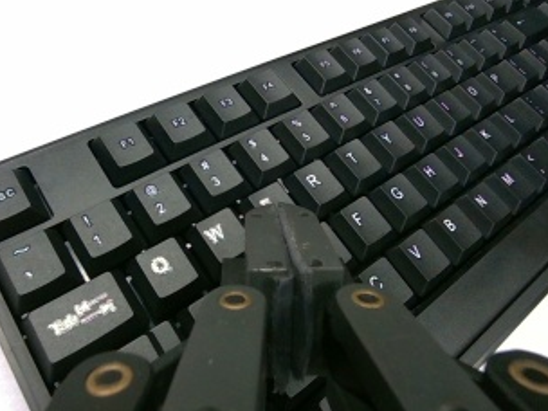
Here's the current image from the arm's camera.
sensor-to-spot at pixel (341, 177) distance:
13.7 centimeters
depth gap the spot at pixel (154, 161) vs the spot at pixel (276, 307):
4.3 centimeters
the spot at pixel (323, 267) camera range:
7.5 centimeters
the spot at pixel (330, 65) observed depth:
15.7 centimeters
